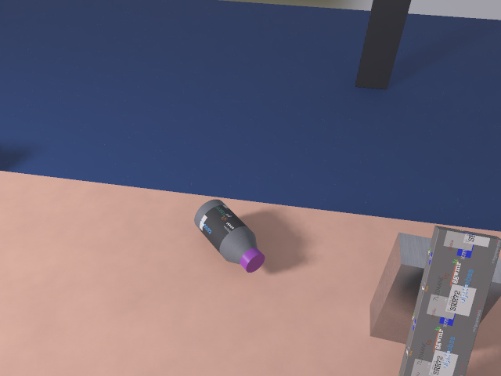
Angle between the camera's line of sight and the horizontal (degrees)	40
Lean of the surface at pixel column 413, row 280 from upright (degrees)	0
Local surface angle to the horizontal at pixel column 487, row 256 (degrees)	61
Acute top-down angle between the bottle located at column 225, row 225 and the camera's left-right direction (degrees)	54
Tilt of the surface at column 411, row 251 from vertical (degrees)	90
